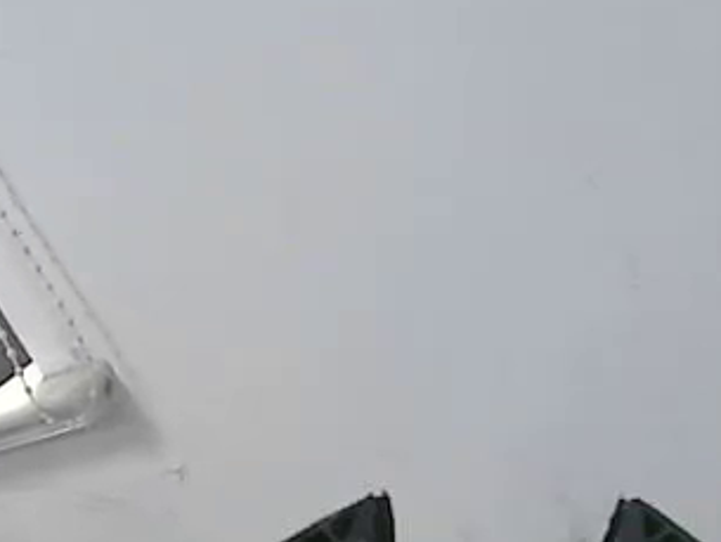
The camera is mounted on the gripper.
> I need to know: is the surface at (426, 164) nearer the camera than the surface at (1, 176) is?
yep
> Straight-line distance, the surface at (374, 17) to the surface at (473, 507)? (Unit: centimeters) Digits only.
28.5
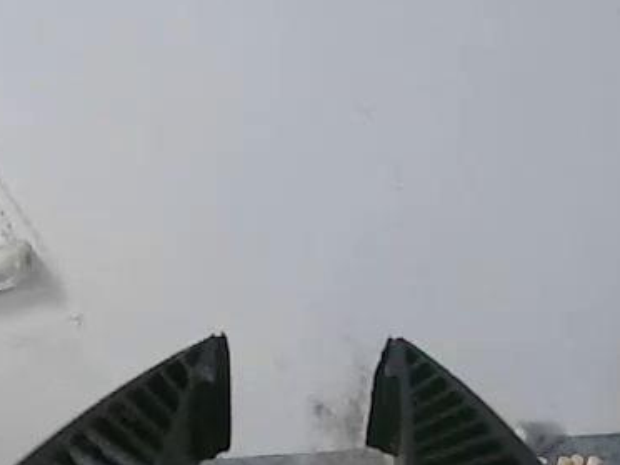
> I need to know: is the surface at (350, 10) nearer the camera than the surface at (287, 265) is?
yep
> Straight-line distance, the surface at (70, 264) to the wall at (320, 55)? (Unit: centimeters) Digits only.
31.7
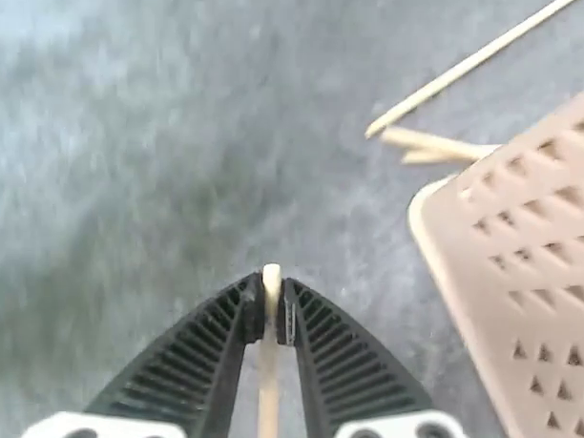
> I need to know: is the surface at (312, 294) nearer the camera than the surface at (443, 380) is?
yep
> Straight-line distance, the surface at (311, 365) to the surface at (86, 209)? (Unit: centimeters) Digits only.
15.7
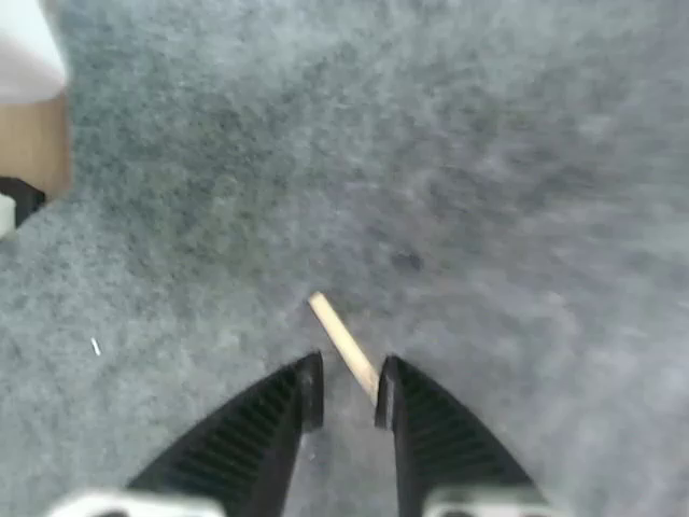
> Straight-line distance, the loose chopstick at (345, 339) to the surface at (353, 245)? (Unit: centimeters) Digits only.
2.9
